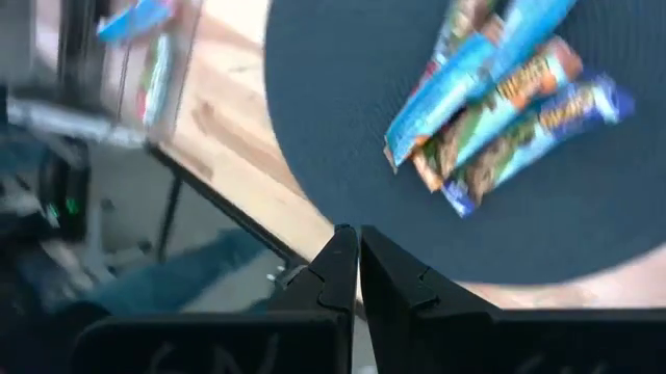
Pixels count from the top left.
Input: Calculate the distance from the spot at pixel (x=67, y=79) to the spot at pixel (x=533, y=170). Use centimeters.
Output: ~59.5cm
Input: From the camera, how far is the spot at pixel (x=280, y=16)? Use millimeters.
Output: The depth is 330mm.
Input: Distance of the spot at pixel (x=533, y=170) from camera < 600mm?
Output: Yep.
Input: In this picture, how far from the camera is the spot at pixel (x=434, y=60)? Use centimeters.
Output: The depth is 26.0cm.
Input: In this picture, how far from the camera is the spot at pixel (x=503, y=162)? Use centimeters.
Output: The camera is 25.0cm from the spot at pixel (x=503, y=162).
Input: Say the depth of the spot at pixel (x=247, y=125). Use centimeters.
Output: Estimated at 38.2cm.
